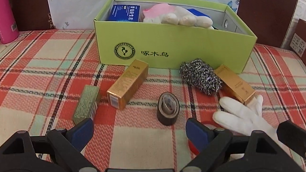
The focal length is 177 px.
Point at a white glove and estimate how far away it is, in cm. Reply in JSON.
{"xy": [242, 115], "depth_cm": 22.6}
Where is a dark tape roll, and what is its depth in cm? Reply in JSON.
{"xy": [168, 108], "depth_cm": 23.3}
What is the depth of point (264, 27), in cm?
39.6
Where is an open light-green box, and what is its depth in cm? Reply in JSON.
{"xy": [172, 54], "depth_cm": 29.3}
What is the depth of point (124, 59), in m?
0.307
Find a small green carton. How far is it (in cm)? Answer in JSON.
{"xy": [86, 105], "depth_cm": 22.7}
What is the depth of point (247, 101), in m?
0.241
